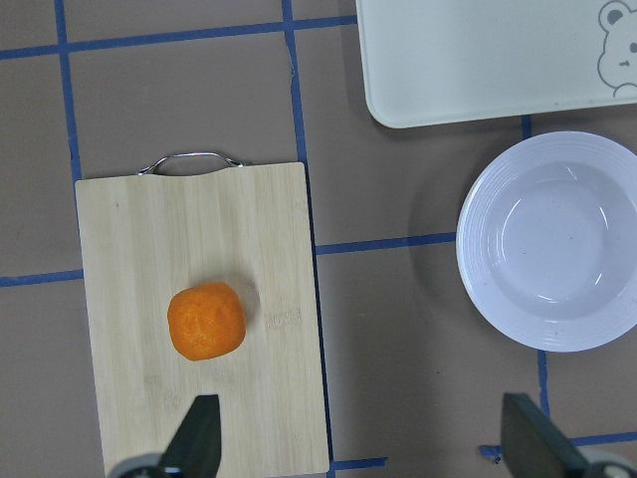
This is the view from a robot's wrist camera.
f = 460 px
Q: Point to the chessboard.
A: not in view
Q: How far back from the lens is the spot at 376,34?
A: 48.0 centimetres
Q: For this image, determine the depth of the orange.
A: 42.9 centimetres
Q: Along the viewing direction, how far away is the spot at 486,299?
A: 46.7 centimetres
